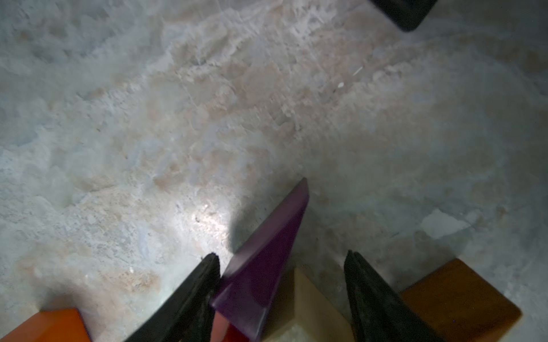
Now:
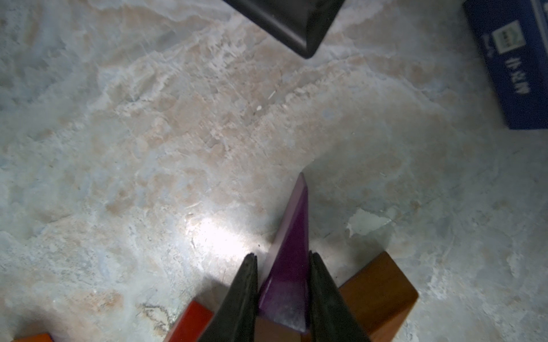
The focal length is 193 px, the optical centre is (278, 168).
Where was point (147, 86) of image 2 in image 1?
[216, 49]
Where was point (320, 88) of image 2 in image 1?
[415, 68]
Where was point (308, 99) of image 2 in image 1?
[398, 80]
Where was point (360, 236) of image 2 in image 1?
[432, 240]
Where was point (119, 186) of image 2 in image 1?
[171, 159]
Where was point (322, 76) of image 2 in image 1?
[420, 54]
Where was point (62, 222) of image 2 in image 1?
[105, 193]
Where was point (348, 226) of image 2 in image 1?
[420, 227]
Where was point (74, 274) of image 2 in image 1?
[111, 249]
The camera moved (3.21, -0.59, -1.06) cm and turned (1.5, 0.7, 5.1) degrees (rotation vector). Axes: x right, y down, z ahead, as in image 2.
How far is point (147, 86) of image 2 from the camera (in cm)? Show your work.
Same point in image 1: (216, 49)
Lens distortion: small, but non-square pixels can throw off triangulation
Depth by eye ~ 9.4 cm
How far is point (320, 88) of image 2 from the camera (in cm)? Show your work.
Same point in image 1: (415, 68)
Lens distortion: small, but non-square pixels can throw off triangulation
Depth by eye ~ 9.3 cm
